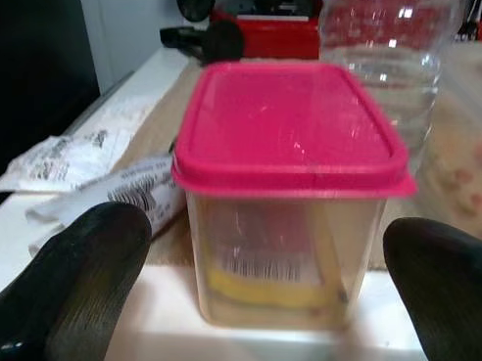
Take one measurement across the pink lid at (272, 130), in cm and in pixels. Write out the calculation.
Real span ≈ 6.5 cm
Opposite edges: (180, 130), (394, 130)
Span in the image = 394 - 180 = 214 px
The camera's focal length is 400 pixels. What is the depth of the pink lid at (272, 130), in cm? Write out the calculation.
Distance = focal length × real span / span in the image = 400 × 6.5 / 214 = 12.1 cm
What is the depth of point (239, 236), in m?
0.120
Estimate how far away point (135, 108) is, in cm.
32.6
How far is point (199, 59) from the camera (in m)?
0.434
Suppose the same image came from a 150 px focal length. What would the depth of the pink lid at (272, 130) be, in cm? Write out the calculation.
Distance = focal length × real span / span in the image = 150 × 6.5 / 214 = 4.6 cm
